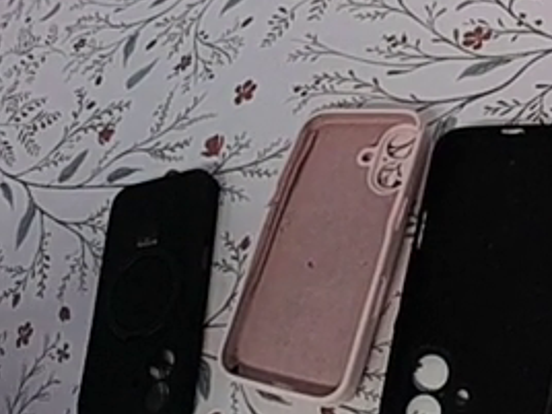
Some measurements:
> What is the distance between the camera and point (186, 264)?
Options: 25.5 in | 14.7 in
14.7 in
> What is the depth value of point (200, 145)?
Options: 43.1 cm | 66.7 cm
43.1 cm
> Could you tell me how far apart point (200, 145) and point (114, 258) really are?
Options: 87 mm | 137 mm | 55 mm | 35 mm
87 mm
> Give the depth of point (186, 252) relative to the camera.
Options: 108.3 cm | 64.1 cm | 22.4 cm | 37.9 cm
37.9 cm
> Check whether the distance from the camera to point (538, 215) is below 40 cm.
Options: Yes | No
Yes
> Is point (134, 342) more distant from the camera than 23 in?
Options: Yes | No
No
